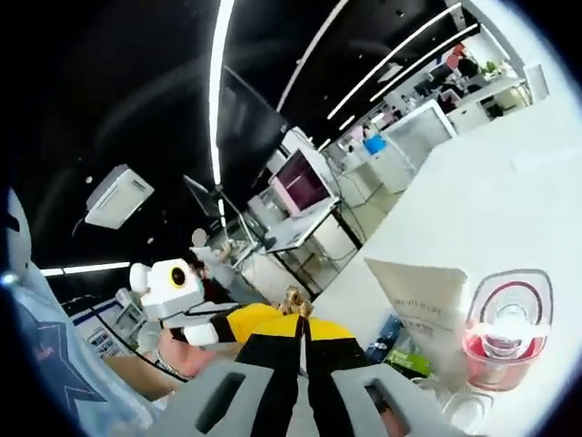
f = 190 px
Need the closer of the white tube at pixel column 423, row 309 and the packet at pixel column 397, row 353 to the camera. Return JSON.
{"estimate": "white tube"}
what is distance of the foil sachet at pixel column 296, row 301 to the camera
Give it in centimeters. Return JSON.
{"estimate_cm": 15.2}
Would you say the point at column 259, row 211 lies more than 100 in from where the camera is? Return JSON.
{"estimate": true}
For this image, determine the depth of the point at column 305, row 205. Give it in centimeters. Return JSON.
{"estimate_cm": 85.2}
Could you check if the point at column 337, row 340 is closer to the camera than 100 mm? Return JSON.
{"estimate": true}
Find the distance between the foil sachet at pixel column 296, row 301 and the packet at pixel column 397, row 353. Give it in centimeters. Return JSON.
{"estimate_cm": 17.0}
